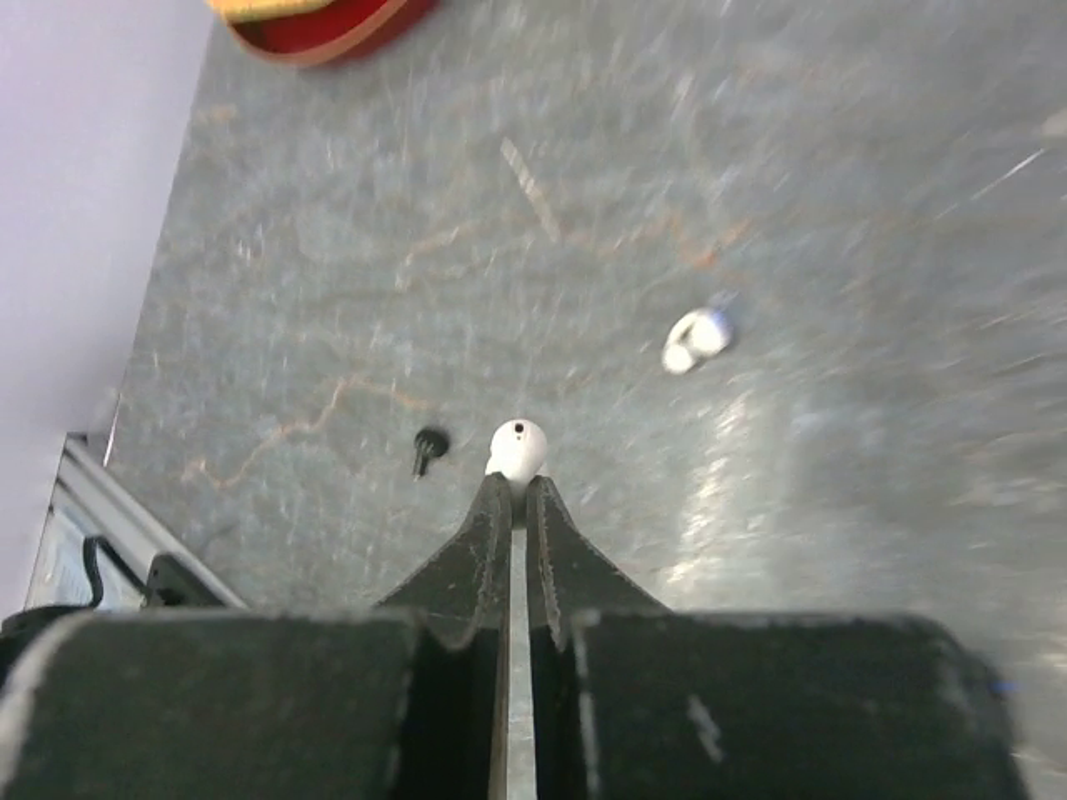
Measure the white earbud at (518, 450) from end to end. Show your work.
Real span ≈ 1.3 cm
Edges: (504, 476), (534, 423)
Span in pixels = √((534 - 504)² + (476 - 423)²) = 61 px
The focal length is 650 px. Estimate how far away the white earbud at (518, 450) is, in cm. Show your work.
Depth = focal length × real span / span in pixels = 650 × 1.3 / 61 = 13.9 cm
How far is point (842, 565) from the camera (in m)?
0.246
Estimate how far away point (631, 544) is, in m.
0.295
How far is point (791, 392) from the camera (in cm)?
26.2
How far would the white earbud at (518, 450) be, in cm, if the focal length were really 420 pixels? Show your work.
Depth = focal length × real span / span in pixels = 420 × 1.3 / 61 = 9.0 cm
